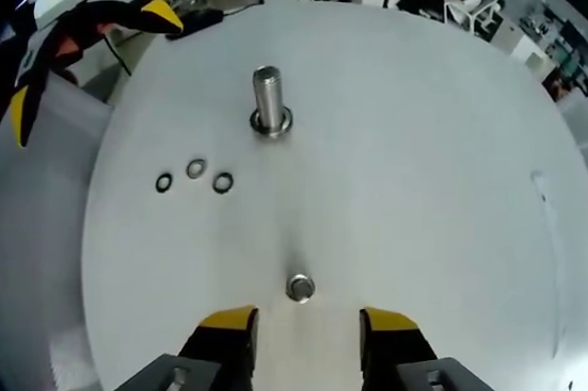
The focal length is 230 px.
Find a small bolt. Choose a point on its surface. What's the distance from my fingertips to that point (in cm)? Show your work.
Where the fingertips would meet: pixel (306, 314), depth ≈ 12.5 cm
Small bolt: pixel (300, 288), depth ≈ 15.1 cm
Forward = object depth - fingertip depth = 15.1 - 12.5 = 2.6 cm
Right of the fingertips ≈ -0.4 cm
Down from the fingertips ≈ -0.8 cm
Distance = sqrt(forward^2 + right^2 + down^2) = sqrt(2.6^2 + (-0.4)^2 + (-0.8)^2) = 2.7 cm
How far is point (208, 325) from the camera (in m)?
0.084
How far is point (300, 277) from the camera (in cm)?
15.4
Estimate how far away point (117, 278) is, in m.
0.148
